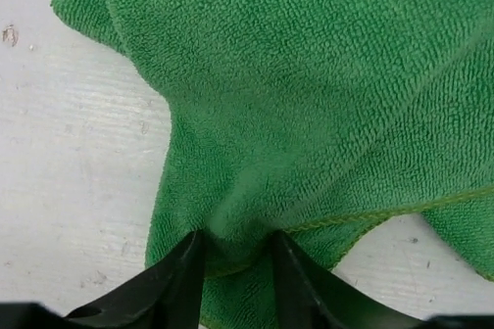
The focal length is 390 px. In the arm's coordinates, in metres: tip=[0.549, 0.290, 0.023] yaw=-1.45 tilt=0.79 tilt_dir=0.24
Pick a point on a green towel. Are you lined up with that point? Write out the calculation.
Green towel: at (331, 81)
Spot straight below the gripper: (237, 240)
Error right in the picture ≈ 0.030 m
Error up in the picture ≈ 0.052 m
Picture right, in the arm's axes = (cos(yaw), sin(yaw)) = (cos(-1.45), sin(-1.45)) = (0.121, -0.993)
Picture up, in the arm's axes = (-sin(yaw), cos(yaw)) = (0.993, 0.121)
Move = error right × picture right + error up × picture up = 0.030 × (0.121, -0.993) + 0.052 × (0.993, 0.121) = (0.055, -0.023) m
New position = tip + move = (0.549, 0.290) + (0.055, -0.023) = (0.604, 0.267) m
Length of the move = √(0.055² + (-0.023)²) = 0.060 m
Lined up (within 0.02 m)? 0.060 ≥ 0.02, so no
